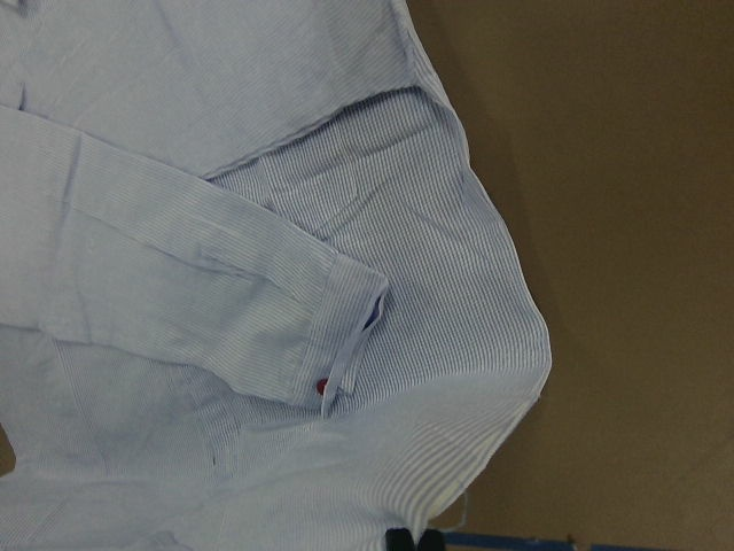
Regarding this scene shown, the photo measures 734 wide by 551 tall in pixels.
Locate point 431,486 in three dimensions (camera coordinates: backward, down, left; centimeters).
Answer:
(-19.1, 7.6, -2.3)

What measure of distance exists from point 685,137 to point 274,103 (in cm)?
23.6

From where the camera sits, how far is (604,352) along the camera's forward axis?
311 millimetres

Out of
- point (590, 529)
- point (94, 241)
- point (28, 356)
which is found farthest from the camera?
point (28, 356)

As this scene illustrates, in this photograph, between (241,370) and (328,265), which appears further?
(241,370)

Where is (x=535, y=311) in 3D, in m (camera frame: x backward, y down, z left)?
(-0.317, 0.023, -0.100)

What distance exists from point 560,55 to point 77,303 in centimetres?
41.7

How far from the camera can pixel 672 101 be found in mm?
274

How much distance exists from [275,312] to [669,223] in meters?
0.257

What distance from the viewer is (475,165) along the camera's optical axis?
315 mm

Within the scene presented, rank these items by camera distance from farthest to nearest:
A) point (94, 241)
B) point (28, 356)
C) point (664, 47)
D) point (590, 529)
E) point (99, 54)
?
point (28, 356) > point (94, 241) > point (99, 54) > point (590, 529) > point (664, 47)

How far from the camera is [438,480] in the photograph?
19.3 cm

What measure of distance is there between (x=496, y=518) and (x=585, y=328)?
146mm

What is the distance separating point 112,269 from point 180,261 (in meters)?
0.070

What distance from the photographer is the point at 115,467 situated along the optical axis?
1.588 feet

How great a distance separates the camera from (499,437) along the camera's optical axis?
21.3 cm

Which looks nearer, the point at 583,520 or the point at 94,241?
the point at 583,520

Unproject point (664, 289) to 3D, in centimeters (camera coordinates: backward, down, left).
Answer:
(-29.3, 0.9, -16.4)

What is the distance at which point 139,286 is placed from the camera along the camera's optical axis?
1.399ft

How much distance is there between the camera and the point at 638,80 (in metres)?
0.277

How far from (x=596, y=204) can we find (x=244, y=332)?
0.844 ft

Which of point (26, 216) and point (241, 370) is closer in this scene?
point (241, 370)

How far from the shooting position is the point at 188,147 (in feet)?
1.217
